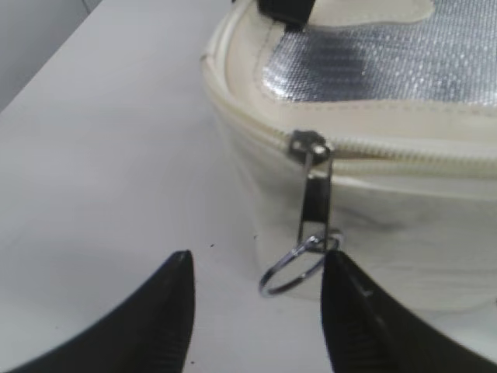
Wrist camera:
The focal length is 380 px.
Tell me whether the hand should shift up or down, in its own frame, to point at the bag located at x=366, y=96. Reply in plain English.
To aim directly at the bag located at x=366, y=96, the end effector must shift, in its own frame, up.
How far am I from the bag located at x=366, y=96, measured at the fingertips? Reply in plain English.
The gap between the jaw tips and the bag located at x=366, y=96 is about 6.4 centimeters.
